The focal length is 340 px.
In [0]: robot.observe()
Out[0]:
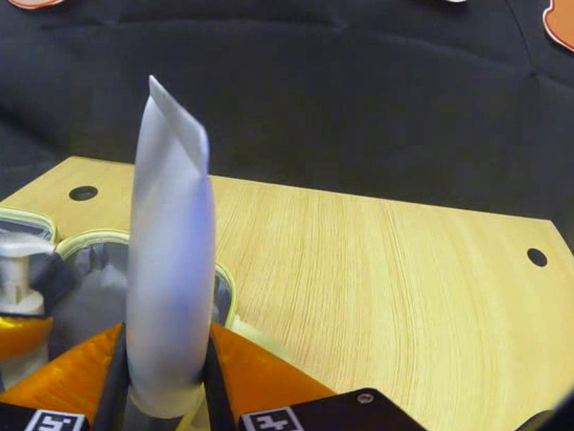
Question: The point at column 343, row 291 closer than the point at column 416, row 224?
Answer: Yep

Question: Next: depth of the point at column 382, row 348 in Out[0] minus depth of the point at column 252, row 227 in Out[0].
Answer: -16.2cm

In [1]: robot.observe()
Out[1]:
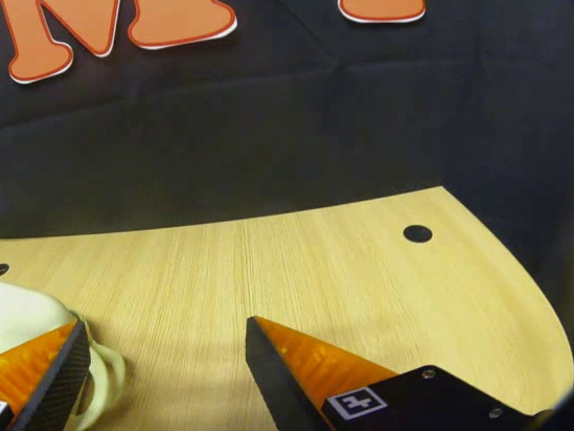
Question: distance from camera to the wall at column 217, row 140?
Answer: 51.9cm

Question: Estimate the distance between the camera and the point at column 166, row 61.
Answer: 40.4cm

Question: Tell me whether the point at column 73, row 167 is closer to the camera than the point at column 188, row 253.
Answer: Yep

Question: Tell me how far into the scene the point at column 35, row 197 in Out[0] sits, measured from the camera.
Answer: 49.7cm

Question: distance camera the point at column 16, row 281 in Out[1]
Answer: 50.1cm

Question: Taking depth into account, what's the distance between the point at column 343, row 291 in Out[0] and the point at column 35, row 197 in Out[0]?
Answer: 55.7cm

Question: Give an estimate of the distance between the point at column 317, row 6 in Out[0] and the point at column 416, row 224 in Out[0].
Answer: 40.6cm

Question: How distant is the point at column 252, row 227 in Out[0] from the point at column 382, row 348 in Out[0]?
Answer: 28.0cm

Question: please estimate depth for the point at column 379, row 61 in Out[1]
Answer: 47.1cm

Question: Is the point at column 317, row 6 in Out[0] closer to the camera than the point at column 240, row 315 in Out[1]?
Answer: Yep

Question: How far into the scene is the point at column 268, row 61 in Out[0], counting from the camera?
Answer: 42.8cm

